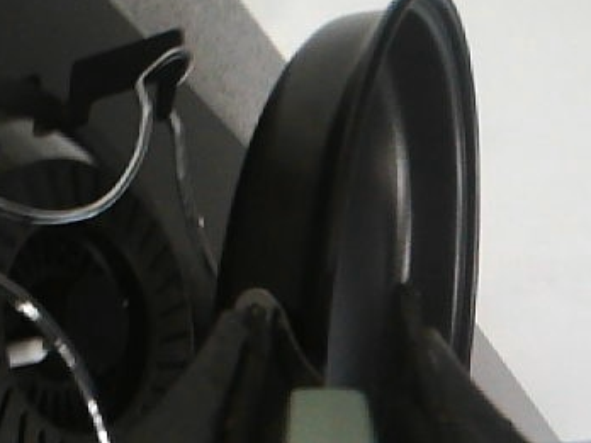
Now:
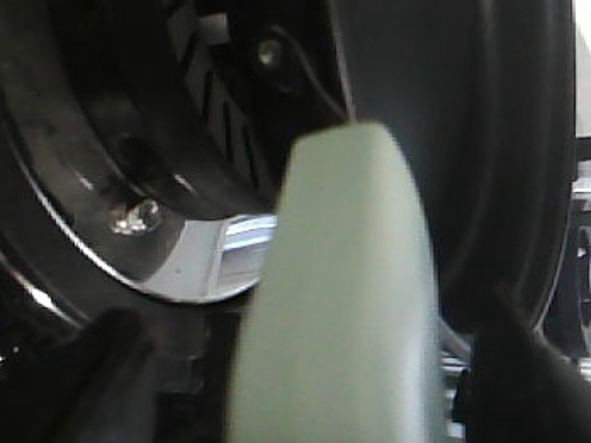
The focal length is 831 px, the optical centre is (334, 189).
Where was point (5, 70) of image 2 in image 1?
out of view
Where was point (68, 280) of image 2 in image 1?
out of view
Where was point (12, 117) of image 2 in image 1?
out of view
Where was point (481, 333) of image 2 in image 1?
on the gripper
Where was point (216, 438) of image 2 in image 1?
out of view
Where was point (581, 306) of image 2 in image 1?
out of view
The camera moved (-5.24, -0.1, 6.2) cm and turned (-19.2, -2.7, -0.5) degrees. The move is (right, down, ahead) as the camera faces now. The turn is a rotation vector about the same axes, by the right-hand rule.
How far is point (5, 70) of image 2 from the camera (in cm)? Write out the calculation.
In image 1: out of view, so can't triangulate
Depth ~ 16.3 cm
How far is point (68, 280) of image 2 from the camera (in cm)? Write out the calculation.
In image 1: out of view, so can't triangulate
Depth ~ 17.7 cm
